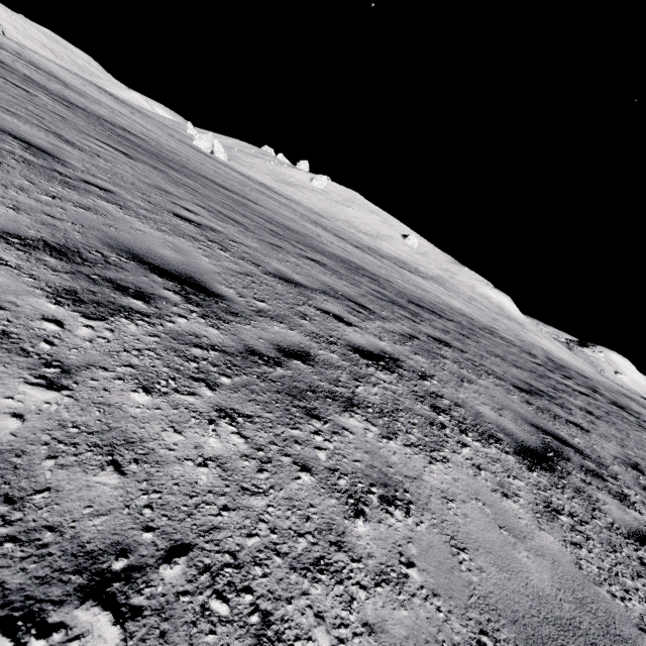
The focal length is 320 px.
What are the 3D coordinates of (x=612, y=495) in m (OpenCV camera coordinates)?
(3.43, 2.04, 3.83)

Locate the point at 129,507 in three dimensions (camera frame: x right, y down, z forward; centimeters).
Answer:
(-66, 63, 111)

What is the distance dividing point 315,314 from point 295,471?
291 cm

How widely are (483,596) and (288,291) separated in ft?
12.9

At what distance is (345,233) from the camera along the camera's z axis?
4309 cm

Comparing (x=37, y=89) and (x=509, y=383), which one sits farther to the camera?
(x=37, y=89)

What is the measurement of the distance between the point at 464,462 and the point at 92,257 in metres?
3.48

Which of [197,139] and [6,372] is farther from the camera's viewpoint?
[197,139]

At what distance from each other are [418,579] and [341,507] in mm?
435

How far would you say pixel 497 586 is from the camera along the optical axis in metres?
1.63

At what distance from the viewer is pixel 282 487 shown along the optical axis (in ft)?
4.96

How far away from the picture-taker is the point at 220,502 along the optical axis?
4.23ft

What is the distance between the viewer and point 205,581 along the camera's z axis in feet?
3.36

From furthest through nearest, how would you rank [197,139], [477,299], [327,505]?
[477,299] → [197,139] → [327,505]

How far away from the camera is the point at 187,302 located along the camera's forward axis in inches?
109

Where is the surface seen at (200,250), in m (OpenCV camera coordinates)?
(-1.66, -0.98, 4.38)

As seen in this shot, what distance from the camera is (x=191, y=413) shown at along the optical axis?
1638 mm

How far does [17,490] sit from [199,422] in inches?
27.4

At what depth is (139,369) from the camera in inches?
68.2

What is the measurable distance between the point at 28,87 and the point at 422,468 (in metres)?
18.7

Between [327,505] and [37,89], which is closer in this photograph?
[327,505]

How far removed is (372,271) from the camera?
17078mm

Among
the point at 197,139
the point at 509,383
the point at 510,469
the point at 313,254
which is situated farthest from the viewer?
the point at 197,139
